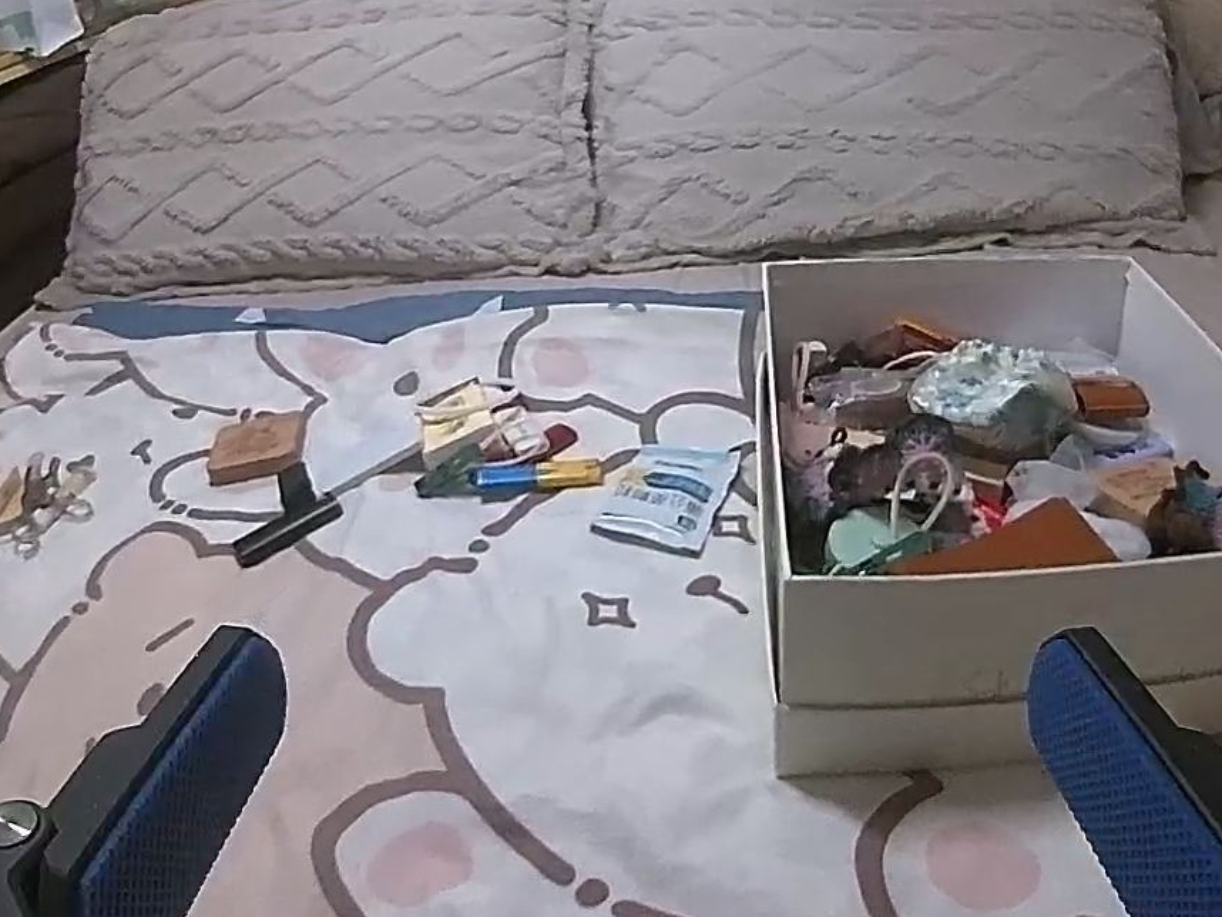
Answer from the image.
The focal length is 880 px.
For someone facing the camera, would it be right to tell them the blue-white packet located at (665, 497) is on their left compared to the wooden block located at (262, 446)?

Yes

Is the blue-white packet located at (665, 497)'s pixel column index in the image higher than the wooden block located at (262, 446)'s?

Yes

